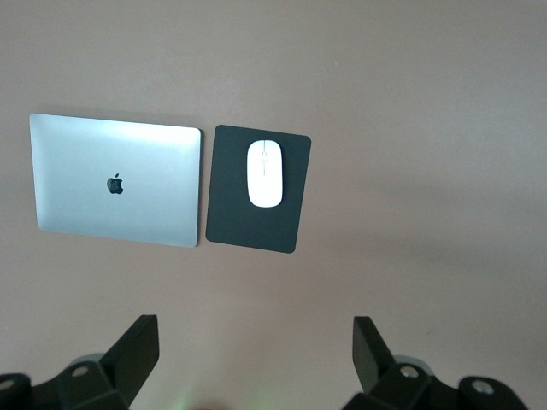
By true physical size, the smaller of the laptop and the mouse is the mouse.
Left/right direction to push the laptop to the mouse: right.
